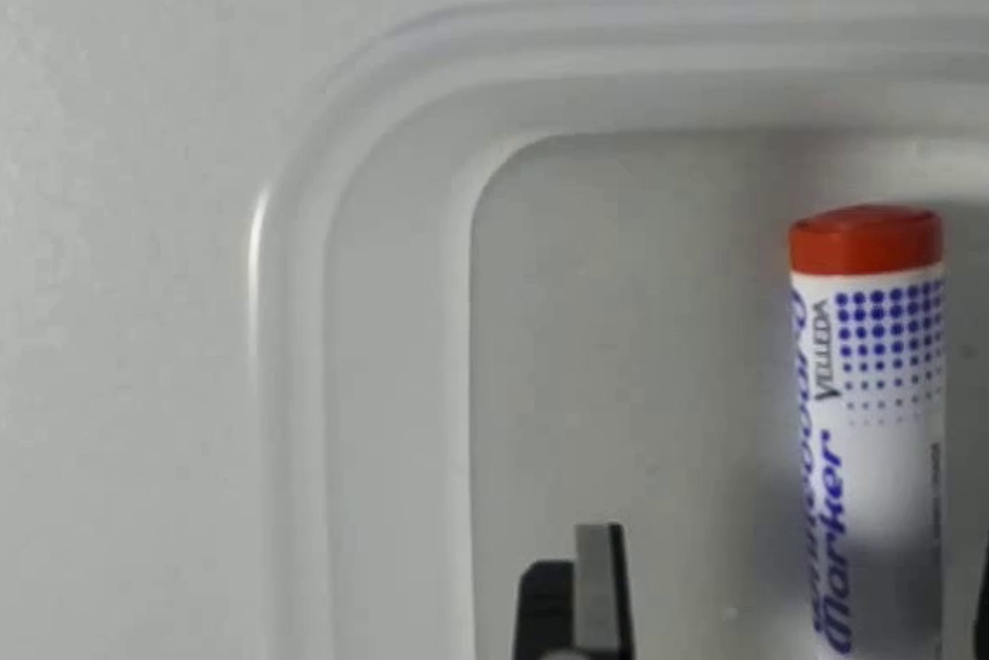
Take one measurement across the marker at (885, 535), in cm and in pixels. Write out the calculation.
Real span ~ 1.9 cm
Endpoints: (805, 538), (942, 534)
Apparent span = sqrt((942 - 805)**2 + (538 - 534)**2) = 137 px
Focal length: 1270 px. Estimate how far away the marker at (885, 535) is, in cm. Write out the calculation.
Depth = focal length * real span / apparent span = 1270 * 1.9 / 137 = 17.6 cm
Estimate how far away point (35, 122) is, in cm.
18.2
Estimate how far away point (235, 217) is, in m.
0.185
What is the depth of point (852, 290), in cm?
16.3
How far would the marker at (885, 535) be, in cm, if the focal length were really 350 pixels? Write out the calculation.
Depth = focal length * real span / apparent span = 350 * 1.9 / 137 = 4.9 cm
